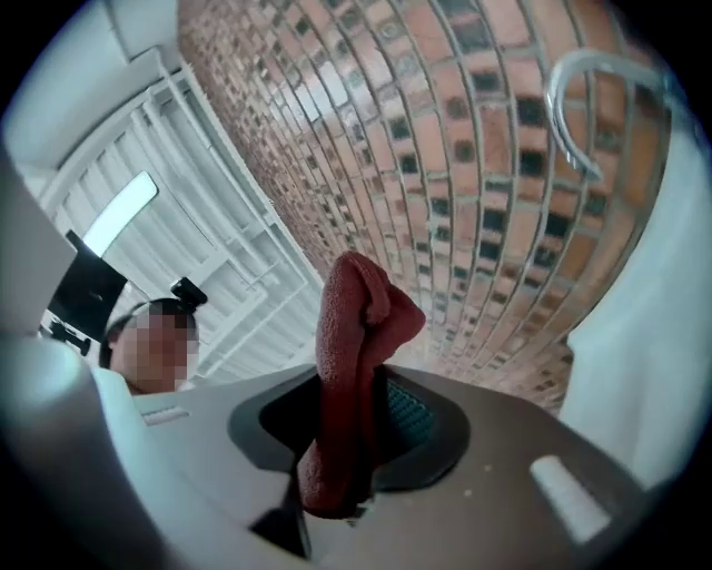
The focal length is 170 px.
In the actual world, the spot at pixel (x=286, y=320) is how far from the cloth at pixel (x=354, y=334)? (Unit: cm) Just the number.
238.8
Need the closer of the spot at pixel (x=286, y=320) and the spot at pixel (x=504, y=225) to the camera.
spot at pixel (x=504, y=225)
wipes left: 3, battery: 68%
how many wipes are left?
3 wipes
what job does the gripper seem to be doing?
it seems to be handling a cloth, maybe for wiping something near a sink.
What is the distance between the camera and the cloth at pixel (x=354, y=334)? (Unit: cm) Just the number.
9.8
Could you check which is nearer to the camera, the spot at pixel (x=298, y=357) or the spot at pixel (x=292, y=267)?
spot at pixel (x=292, y=267)
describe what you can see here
a fisheye view looks up past a grey gripper with a dark red cloth sticking up from its middle. there's a brick wall with a curved chrome pipe in front of it, and a white ceiling with pipes and a bright light. a person with a blurred face and something strapped to their head is off to the left.
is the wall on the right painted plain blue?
no, it's brick
